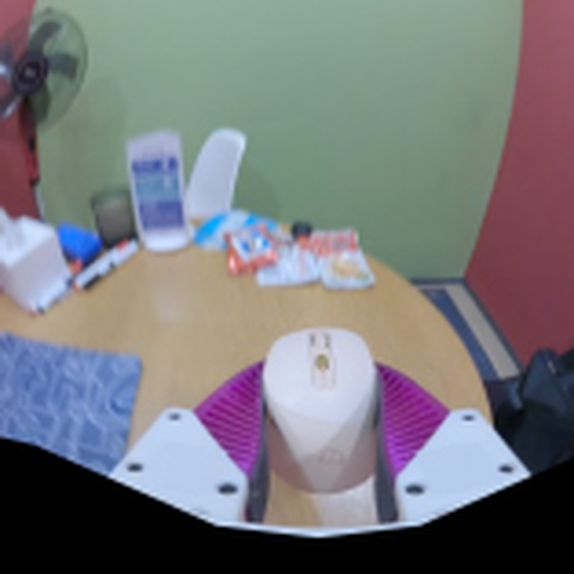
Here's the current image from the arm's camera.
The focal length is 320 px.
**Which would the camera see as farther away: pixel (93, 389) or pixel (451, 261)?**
pixel (451, 261)

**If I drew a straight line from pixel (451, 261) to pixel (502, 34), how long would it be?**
1.285 m

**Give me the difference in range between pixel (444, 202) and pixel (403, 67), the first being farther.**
0.406 m

